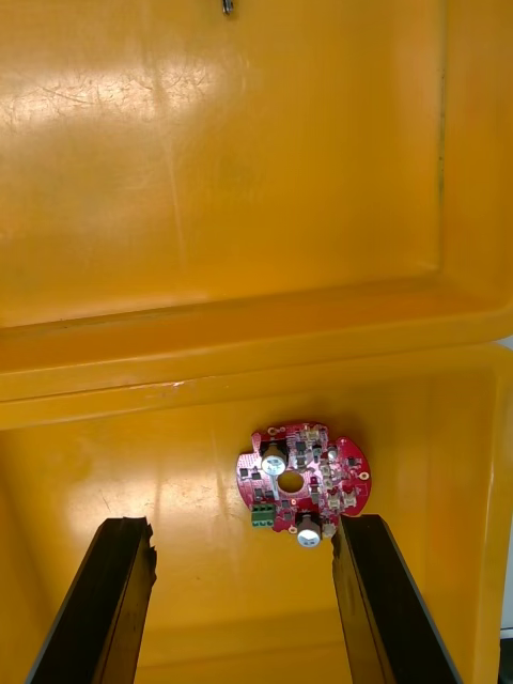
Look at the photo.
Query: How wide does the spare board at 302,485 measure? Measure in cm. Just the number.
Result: 9.2
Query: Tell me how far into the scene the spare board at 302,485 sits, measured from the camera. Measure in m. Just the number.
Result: 0.290
